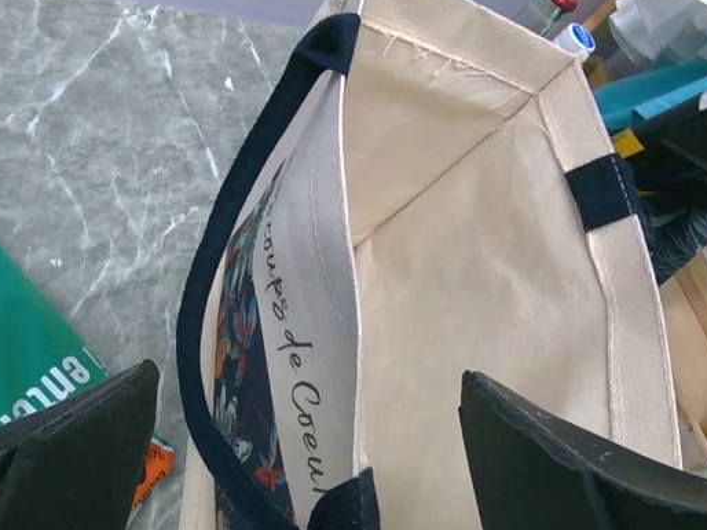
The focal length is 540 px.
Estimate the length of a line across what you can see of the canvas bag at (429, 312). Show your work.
Physical size ≈ 24.4 cm
Opposite edges: (180, 312), (660, 312)
Size in the image = 660 - 180 = 480 px
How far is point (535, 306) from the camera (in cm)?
32.5
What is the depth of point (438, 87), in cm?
31.4
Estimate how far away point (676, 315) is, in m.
0.728
